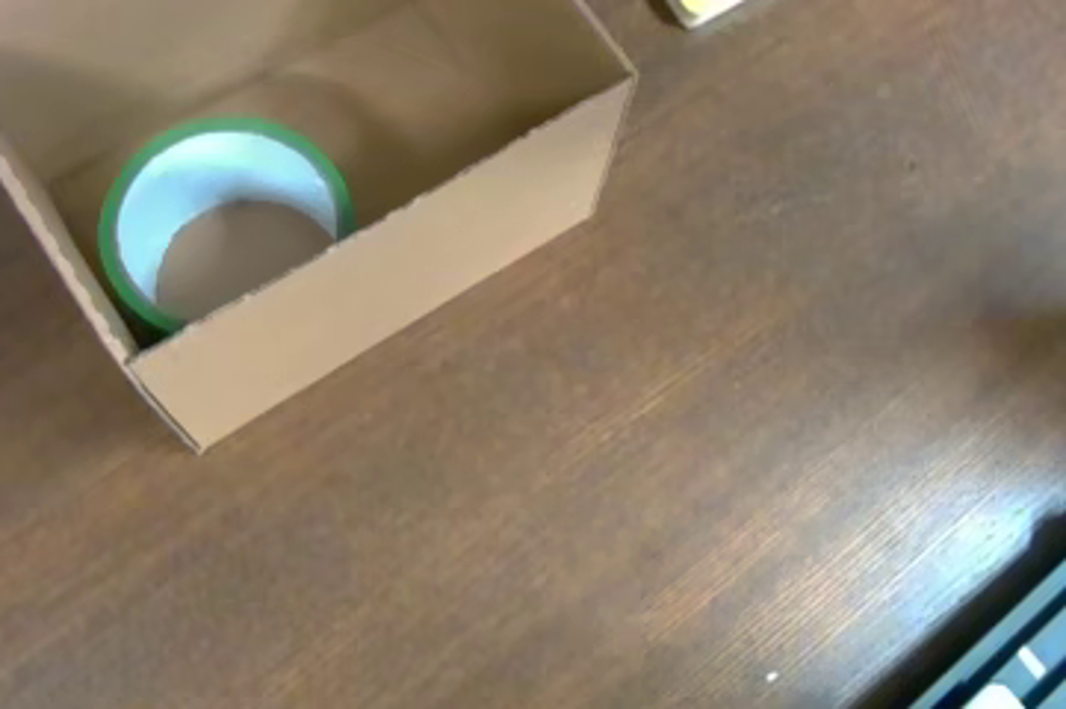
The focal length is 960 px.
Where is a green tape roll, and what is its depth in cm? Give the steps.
Position in the image: (222, 161)
Edges: (105, 269), (318, 148)
Size in pixels = sqrt((318 - 105)^2 + (269 - 148)^2) = 245 px
Actual size ≈ 8.9 cm
Depth = focal length * actual size / size in pixels = 960 * 8.9 / 245 = 34.9 cm
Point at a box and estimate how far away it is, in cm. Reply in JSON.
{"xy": [417, 48], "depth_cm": 42.6}
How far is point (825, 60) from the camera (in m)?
0.449
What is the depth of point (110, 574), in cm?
36.0
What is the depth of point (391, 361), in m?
0.392
